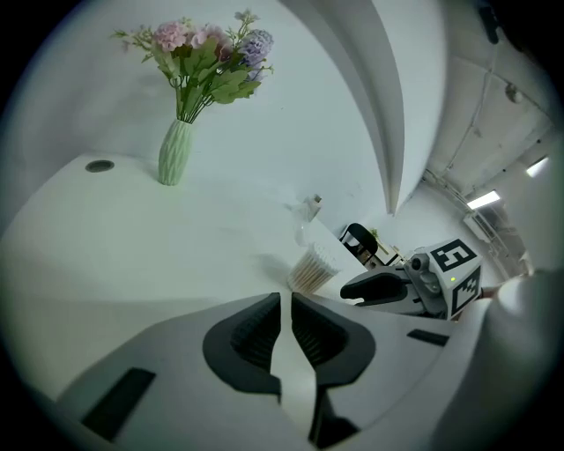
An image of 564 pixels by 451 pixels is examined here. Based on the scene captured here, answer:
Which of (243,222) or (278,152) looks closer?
(243,222)

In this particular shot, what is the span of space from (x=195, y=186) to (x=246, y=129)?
0.231 m

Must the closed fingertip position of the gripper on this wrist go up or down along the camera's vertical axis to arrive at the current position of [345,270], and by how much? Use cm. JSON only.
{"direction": "down", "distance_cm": 7.2}

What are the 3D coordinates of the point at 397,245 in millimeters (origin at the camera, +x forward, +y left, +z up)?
(3212, -3312, -530)

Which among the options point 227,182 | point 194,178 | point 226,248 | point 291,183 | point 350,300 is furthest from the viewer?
point 291,183

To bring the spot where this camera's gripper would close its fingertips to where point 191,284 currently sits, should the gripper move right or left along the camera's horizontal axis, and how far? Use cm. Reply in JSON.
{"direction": "left", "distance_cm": 11.1}

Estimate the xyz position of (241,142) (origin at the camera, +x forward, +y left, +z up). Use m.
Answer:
(0.359, 0.134, 0.262)

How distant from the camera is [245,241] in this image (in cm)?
22.9

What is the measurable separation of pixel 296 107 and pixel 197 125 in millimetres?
317

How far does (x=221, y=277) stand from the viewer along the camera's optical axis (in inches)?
6.05

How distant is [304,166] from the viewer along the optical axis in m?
0.574

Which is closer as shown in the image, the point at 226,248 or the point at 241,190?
the point at 226,248

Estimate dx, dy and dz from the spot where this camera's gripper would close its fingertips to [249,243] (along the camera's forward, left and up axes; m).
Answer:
(0.123, 0.070, 0.024)

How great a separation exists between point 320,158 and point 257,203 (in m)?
0.419

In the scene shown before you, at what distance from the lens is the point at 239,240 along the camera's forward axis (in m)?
0.223

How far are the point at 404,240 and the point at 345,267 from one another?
14.139ft

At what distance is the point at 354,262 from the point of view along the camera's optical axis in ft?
1.456

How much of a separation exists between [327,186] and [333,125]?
35.3 cm

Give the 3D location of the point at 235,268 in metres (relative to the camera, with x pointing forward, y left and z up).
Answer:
(0.176, 0.069, -0.057)

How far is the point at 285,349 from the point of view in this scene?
0.393 ft

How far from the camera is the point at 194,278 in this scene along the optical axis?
0.131 metres

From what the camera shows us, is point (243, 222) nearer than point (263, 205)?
Yes

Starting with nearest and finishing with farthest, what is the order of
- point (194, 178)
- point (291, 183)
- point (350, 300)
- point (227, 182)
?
point (350, 300), point (194, 178), point (227, 182), point (291, 183)

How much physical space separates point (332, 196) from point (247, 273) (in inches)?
34.05

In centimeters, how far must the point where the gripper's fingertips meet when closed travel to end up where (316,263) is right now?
6.4

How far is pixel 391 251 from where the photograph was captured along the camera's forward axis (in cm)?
264.1

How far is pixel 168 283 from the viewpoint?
0.355 ft
